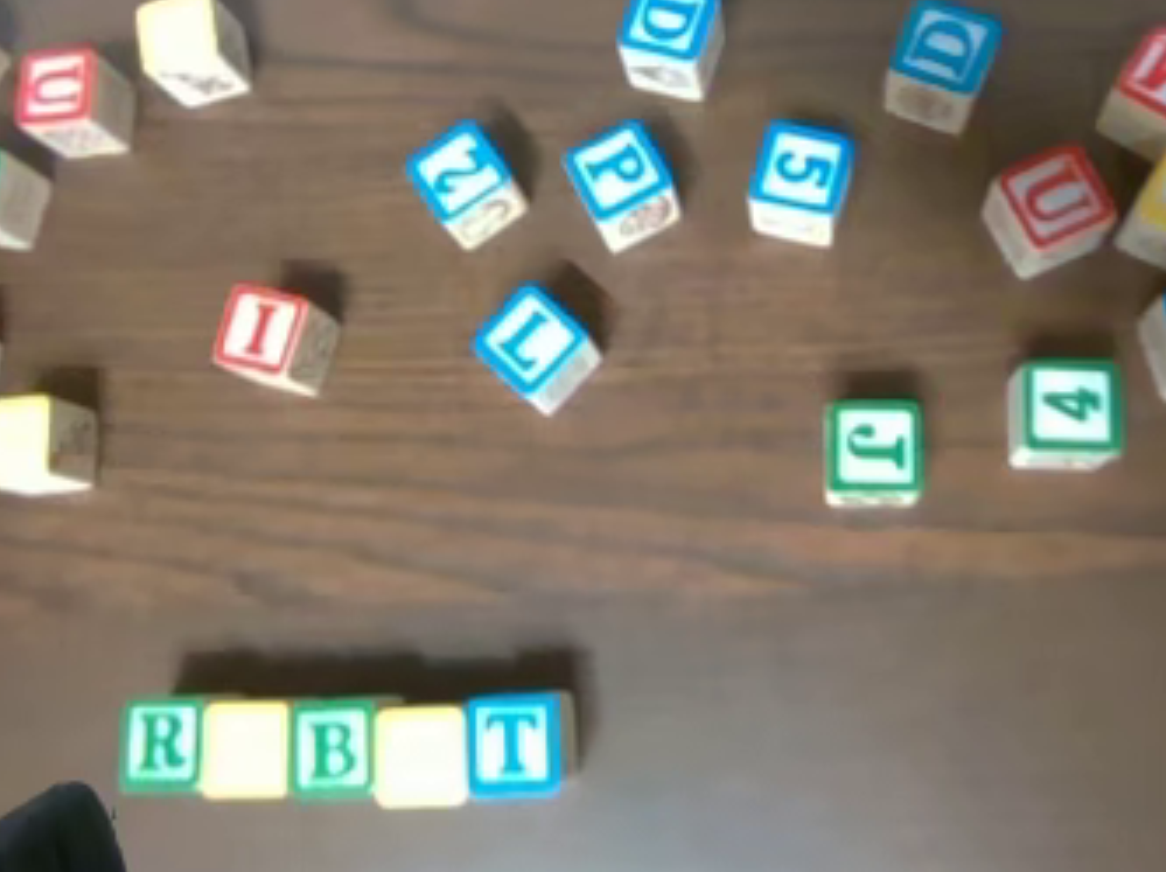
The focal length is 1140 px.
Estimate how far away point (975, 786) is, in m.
0.372
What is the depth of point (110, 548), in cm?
42.9
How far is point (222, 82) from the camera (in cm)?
45.0
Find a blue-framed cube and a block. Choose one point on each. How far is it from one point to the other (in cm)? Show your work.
Blue-framed cube: pixel (537, 348), depth ≈ 38.9 cm
Block: pixel (947, 40), depth ≈ 39.2 cm
Offset across the image ≈ 17.7 cm
Depth offset = 39.2 - 38.9 = 0.3 cm
Straight-line distance = √(offset across the image² + depth offset²) = √(17.7² + 0.3²) = 17.7 cm
